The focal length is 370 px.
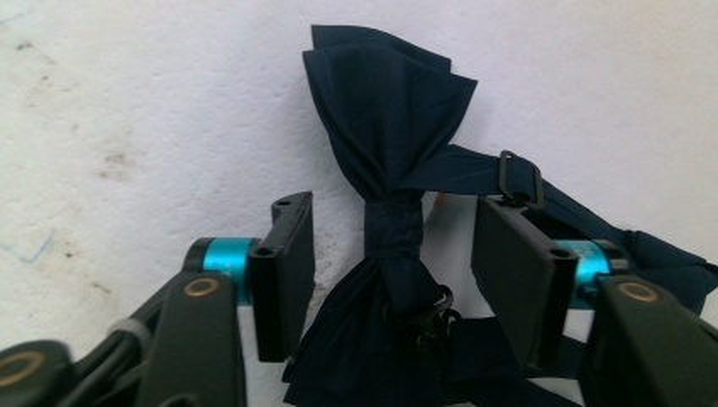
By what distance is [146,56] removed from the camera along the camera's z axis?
129mm

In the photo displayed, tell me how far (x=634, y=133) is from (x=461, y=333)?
9.3cm

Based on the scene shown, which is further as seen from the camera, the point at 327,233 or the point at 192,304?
the point at 327,233

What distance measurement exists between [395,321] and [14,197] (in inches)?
5.33

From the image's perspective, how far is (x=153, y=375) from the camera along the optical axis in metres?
0.05

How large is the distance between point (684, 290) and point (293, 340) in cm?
9.5

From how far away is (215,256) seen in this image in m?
0.08

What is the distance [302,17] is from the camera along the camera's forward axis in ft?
0.42

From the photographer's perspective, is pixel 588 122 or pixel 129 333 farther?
pixel 588 122

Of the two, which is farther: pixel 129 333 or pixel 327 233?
pixel 327 233

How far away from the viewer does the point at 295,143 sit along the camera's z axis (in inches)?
4.90

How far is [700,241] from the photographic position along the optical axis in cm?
11.9

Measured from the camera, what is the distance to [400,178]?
10.2cm

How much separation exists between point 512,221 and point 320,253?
0.208 ft

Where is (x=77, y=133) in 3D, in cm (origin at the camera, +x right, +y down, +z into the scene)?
(-9.8, -2.4, 12.7)

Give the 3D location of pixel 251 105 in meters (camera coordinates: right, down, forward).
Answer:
(-0.037, -0.033, 0.126)

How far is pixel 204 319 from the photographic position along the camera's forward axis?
0.190 feet
